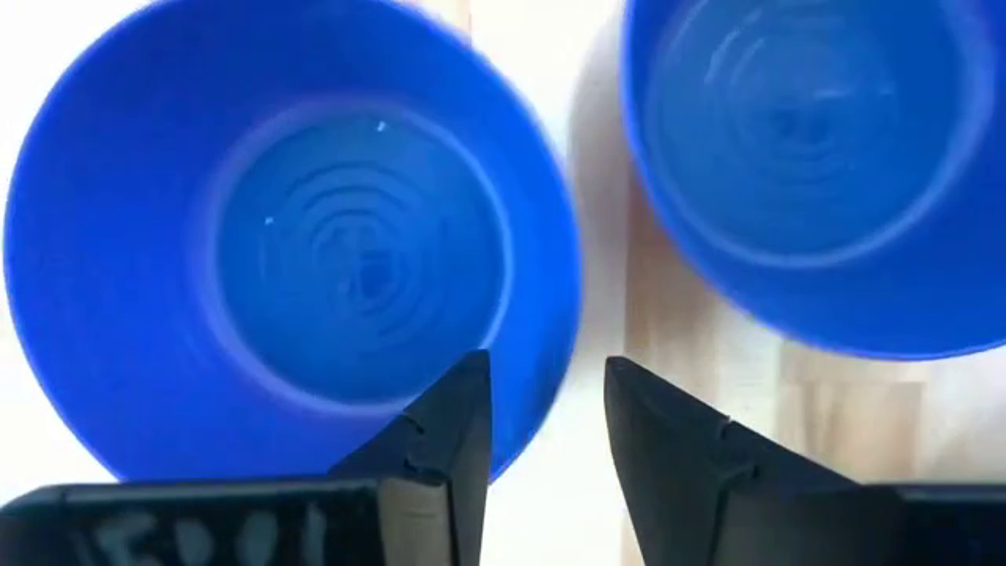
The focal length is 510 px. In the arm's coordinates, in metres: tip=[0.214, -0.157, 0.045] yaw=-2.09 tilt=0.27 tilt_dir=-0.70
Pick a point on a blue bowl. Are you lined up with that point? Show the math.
Blue bowl: at (291, 228)
Spot straight below the gripper: (546, 362)
Error right in the picture ≈ -0.070 m
Error up in the picture ≈ 0.035 m
Picture right, in the arm's axes = (cos(yaw), sin(yaw)) = (cos(-2.09), sin(-2.09)) = (-0.496, -0.868)
Picture up, in the arm's axes = (-sin(yaw), cos(yaw)) = (0.868, -0.496)
Move = error right × picture right + error up × picture up = -0.070 × (-0.496, -0.868) + 0.035 × (0.868, -0.496) = (0.065, 0.043) m
New position = tip + move = (0.214, -0.157) + (0.065, 0.043) = (0.279, -0.114) m
Distance to move = √(0.065² + 0.043²) = 0.078 m
Lined up (within 0.02 m)? 0.078 ≥ 0.02, so no
